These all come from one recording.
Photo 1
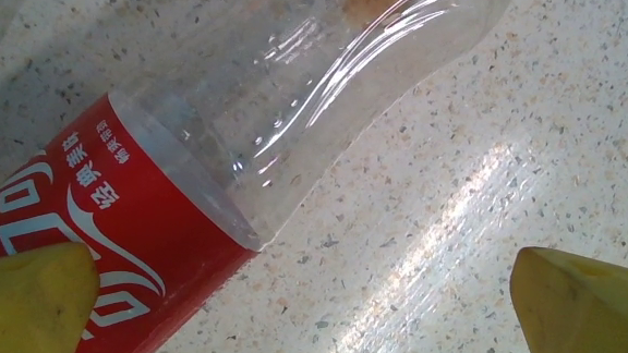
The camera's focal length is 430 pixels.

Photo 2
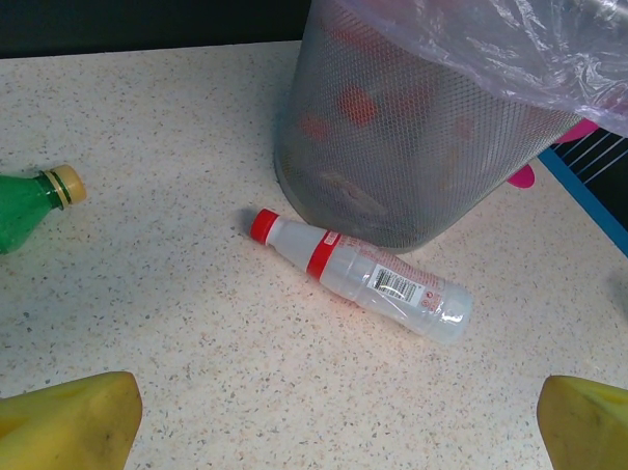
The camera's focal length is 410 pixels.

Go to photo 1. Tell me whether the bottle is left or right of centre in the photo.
left
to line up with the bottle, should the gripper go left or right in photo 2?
right
